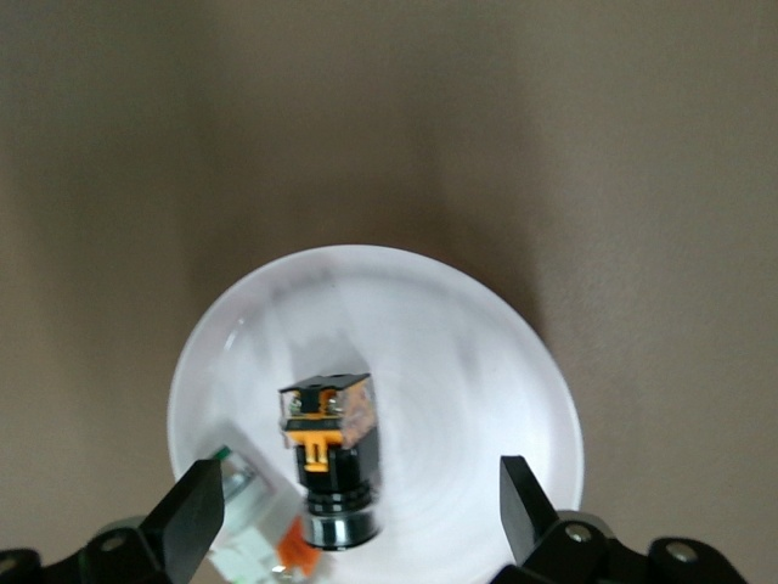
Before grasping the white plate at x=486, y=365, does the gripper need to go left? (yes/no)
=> No
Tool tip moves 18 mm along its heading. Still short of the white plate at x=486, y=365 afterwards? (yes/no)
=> Yes
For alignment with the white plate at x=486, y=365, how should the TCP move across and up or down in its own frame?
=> 52 mm to the right and 24 mm up
